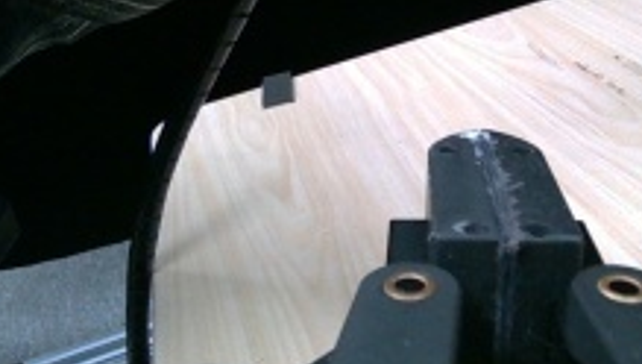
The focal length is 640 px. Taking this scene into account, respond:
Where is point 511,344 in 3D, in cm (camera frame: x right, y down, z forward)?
(2.4, 2.0, 7.7)

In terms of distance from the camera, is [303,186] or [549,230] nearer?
[549,230]

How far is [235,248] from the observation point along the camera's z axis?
31.3cm

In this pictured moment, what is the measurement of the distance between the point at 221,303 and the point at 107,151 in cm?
89.6

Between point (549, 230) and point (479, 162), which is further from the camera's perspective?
point (479, 162)

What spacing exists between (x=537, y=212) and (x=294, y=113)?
0.338 metres

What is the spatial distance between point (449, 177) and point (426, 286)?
2.5 cm

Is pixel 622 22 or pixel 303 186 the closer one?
pixel 303 186

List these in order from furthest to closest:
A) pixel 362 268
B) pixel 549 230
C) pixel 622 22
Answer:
pixel 622 22 > pixel 362 268 > pixel 549 230

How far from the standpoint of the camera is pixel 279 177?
352 mm

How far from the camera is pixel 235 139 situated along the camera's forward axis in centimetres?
39.9

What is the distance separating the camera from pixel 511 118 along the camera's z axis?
34.3 centimetres

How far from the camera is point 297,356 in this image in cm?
24.8

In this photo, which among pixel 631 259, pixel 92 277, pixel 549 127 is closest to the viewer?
pixel 631 259

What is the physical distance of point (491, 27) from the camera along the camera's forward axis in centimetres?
44.8

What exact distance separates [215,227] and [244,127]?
0.099m

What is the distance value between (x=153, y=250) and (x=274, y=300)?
3.06 inches

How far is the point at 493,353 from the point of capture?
7.9 centimetres

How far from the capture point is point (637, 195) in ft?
0.871

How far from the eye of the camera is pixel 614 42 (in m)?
0.387

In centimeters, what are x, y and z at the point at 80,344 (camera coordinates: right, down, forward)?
(-42.8, 29.3, 125.6)

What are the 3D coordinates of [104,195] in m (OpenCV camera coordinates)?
(-0.366, 0.020, 1.165)

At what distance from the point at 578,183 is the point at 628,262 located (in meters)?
0.055
